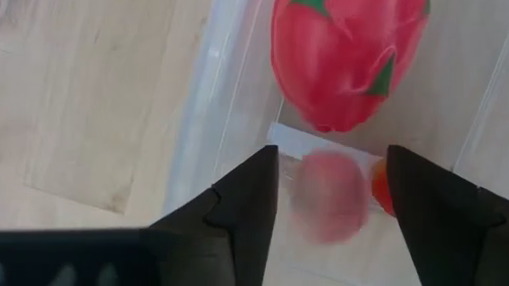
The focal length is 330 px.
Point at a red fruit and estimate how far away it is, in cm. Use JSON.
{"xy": [351, 10], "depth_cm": 8.4}
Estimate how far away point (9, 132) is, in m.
0.143
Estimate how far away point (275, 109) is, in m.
0.138
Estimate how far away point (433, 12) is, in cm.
13.1
